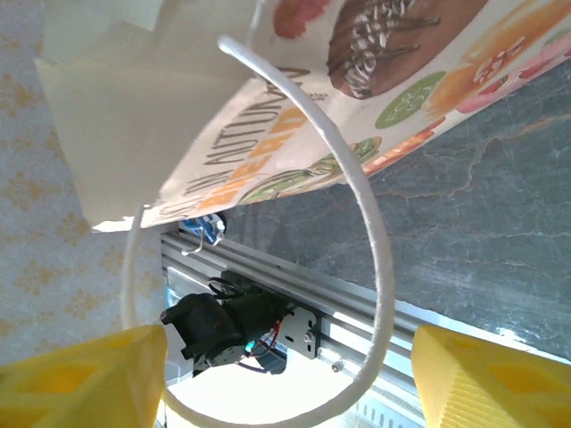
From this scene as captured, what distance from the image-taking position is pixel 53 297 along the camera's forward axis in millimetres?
585

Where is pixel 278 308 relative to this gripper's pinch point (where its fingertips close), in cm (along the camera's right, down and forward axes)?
(-1.5, 10.0, 38.7)

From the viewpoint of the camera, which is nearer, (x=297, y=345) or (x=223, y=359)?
(x=223, y=359)

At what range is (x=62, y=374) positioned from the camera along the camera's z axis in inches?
2.79

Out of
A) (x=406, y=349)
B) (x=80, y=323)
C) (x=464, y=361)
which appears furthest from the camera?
(x=80, y=323)

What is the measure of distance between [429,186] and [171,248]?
52.2 cm

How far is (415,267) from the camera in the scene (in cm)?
34.5

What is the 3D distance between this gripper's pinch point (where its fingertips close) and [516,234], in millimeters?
263

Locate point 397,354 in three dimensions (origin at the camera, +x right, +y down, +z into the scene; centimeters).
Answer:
(11.7, 15.5, 37.5)

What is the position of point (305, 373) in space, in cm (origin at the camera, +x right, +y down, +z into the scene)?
(2.3, 22.4, 47.9)

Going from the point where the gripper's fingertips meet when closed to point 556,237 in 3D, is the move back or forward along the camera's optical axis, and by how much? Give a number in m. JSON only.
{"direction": "forward", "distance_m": 0.169}

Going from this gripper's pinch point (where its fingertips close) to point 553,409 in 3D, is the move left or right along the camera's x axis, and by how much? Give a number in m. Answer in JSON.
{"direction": "right", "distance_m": 0.043}

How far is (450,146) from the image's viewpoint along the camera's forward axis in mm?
305

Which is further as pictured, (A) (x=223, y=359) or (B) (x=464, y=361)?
(A) (x=223, y=359)

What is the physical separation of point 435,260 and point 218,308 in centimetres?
25.0

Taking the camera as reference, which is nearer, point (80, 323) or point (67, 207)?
point (67, 207)

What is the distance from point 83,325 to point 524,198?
0.70 m

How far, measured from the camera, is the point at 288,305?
0.47m

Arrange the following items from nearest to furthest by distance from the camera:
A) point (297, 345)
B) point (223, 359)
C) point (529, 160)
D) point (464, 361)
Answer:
point (464, 361), point (529, 160), point (223, 359), point (297, 345)

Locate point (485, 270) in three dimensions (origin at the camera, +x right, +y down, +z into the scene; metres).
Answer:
(0.171, 0.052, 0.300)

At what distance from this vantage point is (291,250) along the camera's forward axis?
0.46 m

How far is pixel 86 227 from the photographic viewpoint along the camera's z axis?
604 millimetres

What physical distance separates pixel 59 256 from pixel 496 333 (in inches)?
24.94

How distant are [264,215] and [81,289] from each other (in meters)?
0.38

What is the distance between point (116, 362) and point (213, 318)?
1.152 feet

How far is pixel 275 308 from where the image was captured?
1.582 feet

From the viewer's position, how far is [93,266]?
0.62 metres
